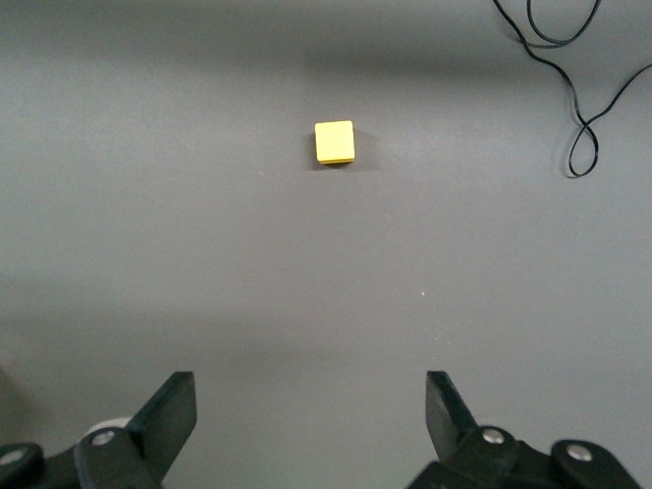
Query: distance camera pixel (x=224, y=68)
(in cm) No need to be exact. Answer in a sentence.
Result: It's roughly 57 cm from the lens.
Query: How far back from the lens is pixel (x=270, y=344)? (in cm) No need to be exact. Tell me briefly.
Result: Estimated at 61 cm.
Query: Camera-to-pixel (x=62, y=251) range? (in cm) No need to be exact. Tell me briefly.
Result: Roughly 61 cm from the viewpoint.
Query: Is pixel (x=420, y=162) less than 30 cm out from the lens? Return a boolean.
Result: false
